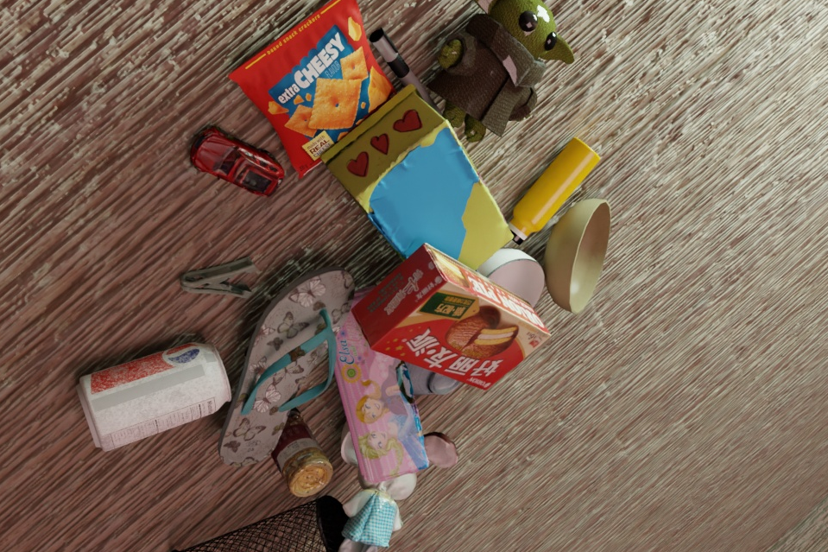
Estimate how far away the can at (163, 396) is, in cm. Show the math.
Edges: (84, 415), (225, 368)
True span ~ 15.1 cm
Span in the image = sqrt((225 - 84)**2 + (415 - 368)**2) = 149 px
Focal length ~ 790 px
Distance from the camera = focal length * true span / span in the image = 790 * 15.1 / 149 = 80.1 cm
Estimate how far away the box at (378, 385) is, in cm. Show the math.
Edges: (348, 308), (394, 477)
True span ~ 20.7 cm
Span in the image = sqrt((394 - 348)**2 + (477 - 308)**2) = 175 px
Distance from the camera = focal length * true span / span in the image = 790 * 20.7 / 175 = 93.4 cm
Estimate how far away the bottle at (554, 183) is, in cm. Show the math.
Edges: (591, 147), (514, 238)
True span ~ 14.6 cm
Span in the image = sqrt((591 - 514)**2 + (238 - 147)**2) = 119 px
Distance from the camera = focal length * true span / span in the image = 790 * 14.6 / 119 = 96.9 cm
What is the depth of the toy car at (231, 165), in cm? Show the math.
Edges: (193, 141), (279, 184)
True span ~ 9.0 cm
Span in the image = sqrt((279 - 193)**2 + (184 - 141)**2) = 96 px
Distance from the camera = focal length * true span / span in the image = 790 * 9.0 / 96 = 74.1 cm
